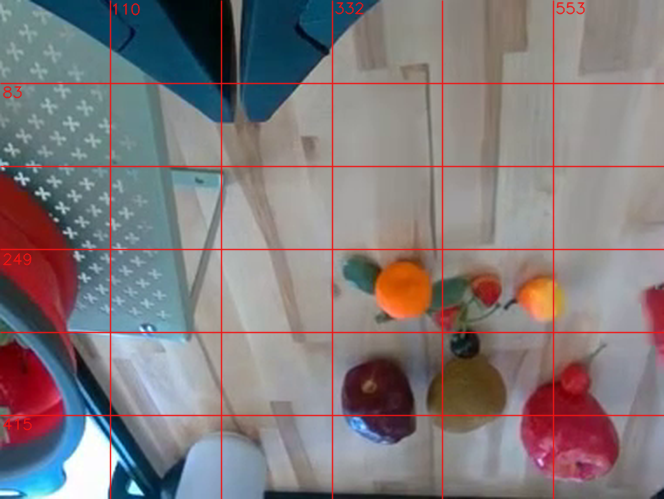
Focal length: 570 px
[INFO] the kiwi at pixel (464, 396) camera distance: 47.8 centimetres.
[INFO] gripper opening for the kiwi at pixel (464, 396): 6.8 centimetres.
